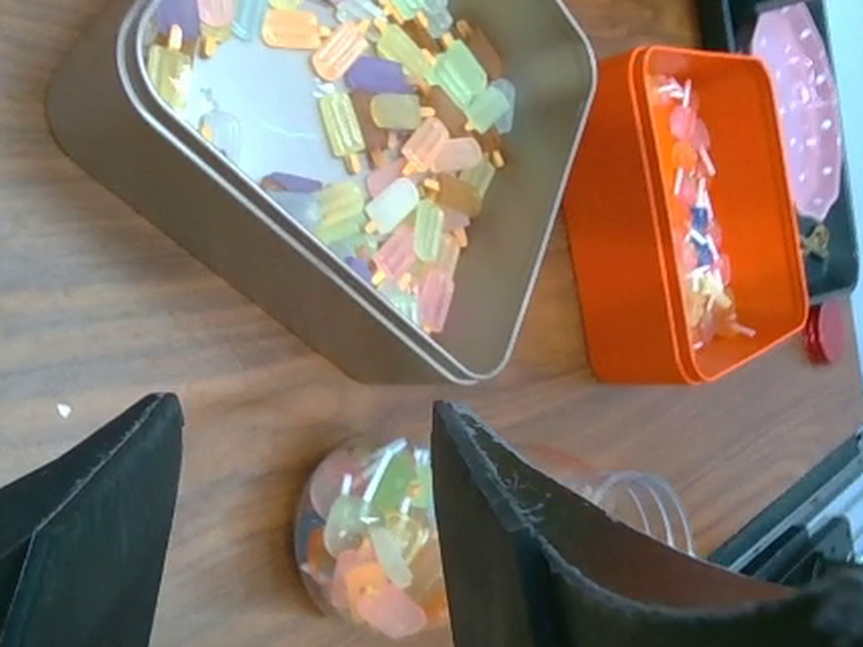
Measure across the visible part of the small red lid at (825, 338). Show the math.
Physical size ≈ 5.4 cm
Edges: (825, 304), (825, 362)
Size in the image = 362 - 304 = 58 px
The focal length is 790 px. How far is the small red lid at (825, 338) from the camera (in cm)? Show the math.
Distance from the camera = focal length · physical size / size in the image = 790 · 5.4 / 58 = 73.6 cm
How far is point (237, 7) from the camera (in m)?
0.31
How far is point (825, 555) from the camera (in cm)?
62.8
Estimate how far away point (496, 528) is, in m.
0.09
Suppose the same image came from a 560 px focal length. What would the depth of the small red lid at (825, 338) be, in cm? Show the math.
Distance from the camera = focal length · physical size / size in the image = 560 · 5.4 / 58 = 52.1 cm
